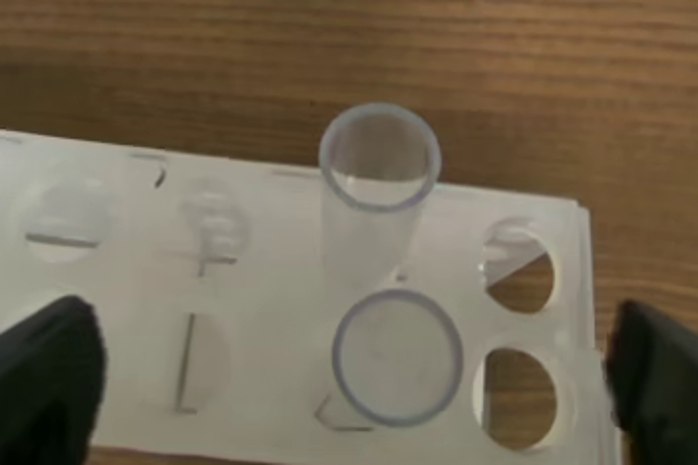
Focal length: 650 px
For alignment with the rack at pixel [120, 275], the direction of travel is left.
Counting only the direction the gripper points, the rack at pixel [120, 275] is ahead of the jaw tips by 2 cm.
